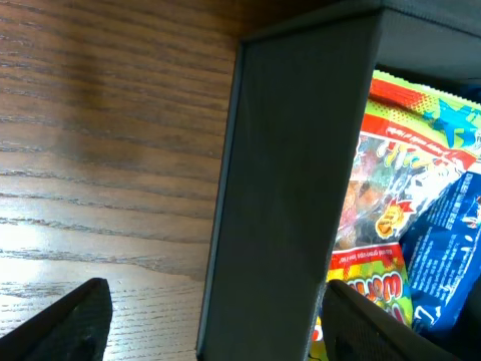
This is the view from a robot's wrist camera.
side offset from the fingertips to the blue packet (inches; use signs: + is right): 5.7
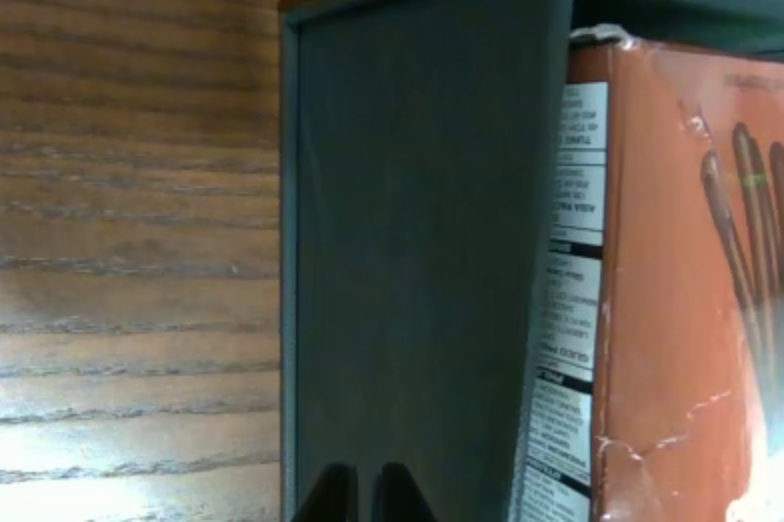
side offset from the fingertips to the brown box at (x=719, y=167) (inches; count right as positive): 1.8
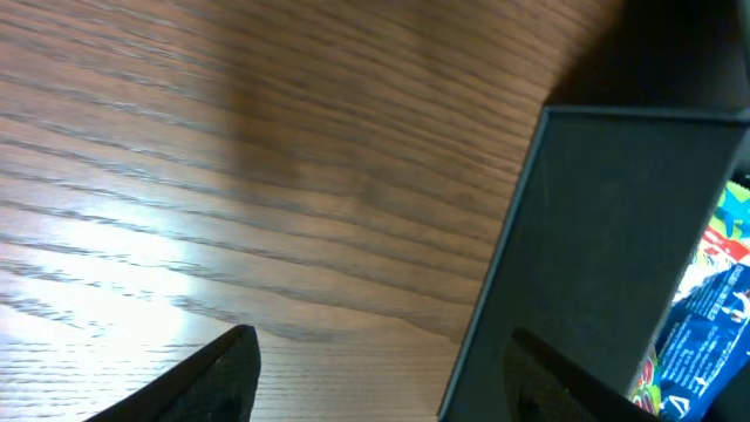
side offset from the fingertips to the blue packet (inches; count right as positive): 7.6
